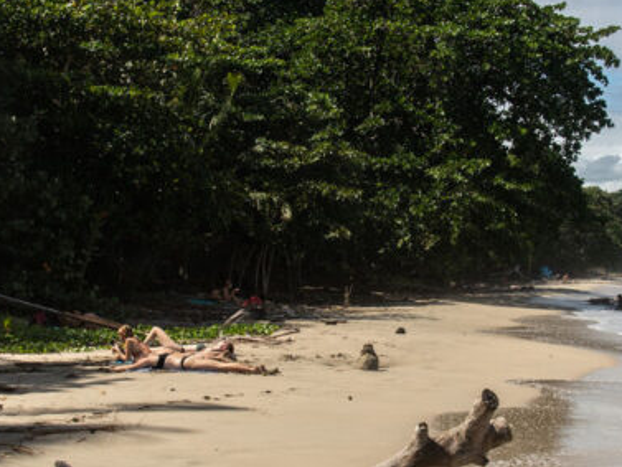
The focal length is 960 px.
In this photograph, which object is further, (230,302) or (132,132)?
(230,302)

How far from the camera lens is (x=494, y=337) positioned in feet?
54.6

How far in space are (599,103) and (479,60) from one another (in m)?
4.55

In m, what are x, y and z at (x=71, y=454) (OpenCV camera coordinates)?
(-1.39, 1.29, 5.70)

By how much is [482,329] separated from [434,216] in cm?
795

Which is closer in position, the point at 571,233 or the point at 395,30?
the point at 395,30

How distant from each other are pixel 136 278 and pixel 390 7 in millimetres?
14118

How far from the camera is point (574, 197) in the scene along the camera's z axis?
32459mm

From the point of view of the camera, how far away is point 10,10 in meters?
16.0

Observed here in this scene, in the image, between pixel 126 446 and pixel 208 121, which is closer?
pixel 126 446

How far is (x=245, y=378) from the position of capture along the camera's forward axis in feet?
31.4

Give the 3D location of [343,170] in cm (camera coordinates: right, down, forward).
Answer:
(81, -147, 2292)

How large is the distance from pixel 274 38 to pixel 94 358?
60.5 feet

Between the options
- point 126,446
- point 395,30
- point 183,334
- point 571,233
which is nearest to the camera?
point 126,446

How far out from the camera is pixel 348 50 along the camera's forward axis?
91.7 ft

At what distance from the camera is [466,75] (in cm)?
3095

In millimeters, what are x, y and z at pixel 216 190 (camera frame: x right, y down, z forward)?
(-1819, -832, 19245)

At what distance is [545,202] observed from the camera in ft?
103

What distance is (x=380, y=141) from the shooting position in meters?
29.3

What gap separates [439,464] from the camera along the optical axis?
269cm

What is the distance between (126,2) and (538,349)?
9.10 metres

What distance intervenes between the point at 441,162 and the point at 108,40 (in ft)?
44.9

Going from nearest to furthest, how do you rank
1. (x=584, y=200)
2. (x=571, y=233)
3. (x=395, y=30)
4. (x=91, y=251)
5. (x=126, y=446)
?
(x=126, y=446) → (x=91, y=251) → (x=395, y=30) → (x=584, y=200) → (x=571, y=233)
